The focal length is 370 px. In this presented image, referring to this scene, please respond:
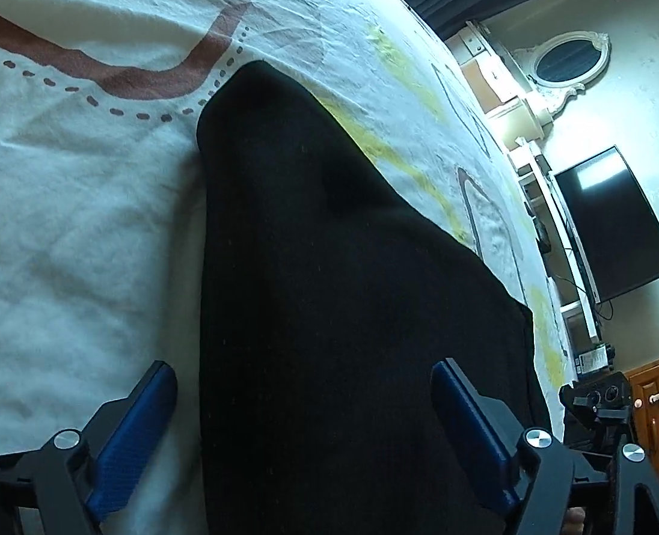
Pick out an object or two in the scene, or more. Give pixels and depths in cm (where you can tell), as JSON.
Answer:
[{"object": "black pants", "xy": [335, 328]}, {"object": "white bedsheet", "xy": [4, 214], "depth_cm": 8.0}]

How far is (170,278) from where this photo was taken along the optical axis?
0.398 ft

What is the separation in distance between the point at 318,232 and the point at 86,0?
17.3 centimetres

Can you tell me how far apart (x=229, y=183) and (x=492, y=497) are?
0.398 feet

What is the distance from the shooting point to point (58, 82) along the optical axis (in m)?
0.105

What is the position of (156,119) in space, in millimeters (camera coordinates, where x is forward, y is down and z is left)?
(139, -64, 74)

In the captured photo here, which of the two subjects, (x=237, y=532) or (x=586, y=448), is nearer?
(x=237, y=532)

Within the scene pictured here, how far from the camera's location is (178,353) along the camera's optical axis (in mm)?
113

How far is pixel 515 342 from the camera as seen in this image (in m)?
0.252

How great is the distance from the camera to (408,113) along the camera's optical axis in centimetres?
43.3

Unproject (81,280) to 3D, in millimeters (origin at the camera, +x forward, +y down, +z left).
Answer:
(96, 4, 76)

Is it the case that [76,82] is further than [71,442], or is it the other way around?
[76,82]

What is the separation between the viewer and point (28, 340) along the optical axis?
3.03 inches

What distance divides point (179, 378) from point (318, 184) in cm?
8.7

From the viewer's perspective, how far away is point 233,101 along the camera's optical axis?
5.30 inches

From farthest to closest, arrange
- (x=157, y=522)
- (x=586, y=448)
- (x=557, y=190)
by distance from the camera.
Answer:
(x=557, y=190), (x=586, y=448), (x=157, y=522)

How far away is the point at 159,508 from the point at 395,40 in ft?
2.450

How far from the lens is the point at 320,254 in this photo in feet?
0.420
